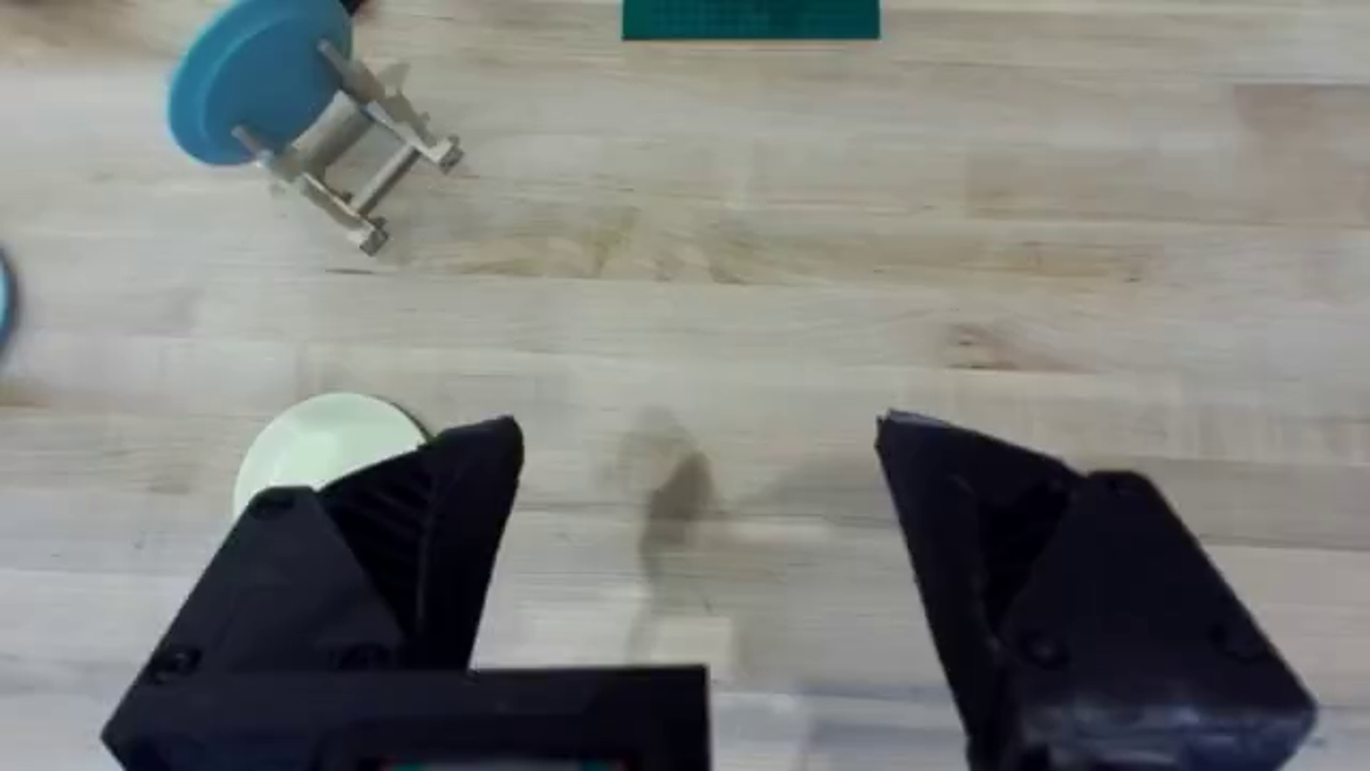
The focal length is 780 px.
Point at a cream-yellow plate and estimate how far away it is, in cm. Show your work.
Location: (322, 455)
Opposite edges: (239, 474), (399, 408)
Apparent span = √((399 - 239)² + (474 - 408)²) = 173 px
True span ≈ 9.8 cm
Depth = focal length × true span / apparent span = 780 × 9.8 / 173 = 44.2 cm
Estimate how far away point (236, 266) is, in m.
0.471
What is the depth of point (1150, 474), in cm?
42.6
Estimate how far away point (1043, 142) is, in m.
0.466
